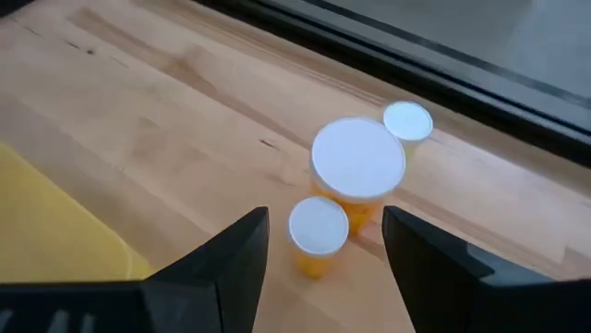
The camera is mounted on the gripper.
The white cap at column 319, row 222 is approximately 26 mm in width.
Seen from the camera, the smooth translucent yellow tray at column 60, row 246 lies at a depth of 185 mm.
The distance between the lens and the white cap at column 319, row 222 is 131 mm.
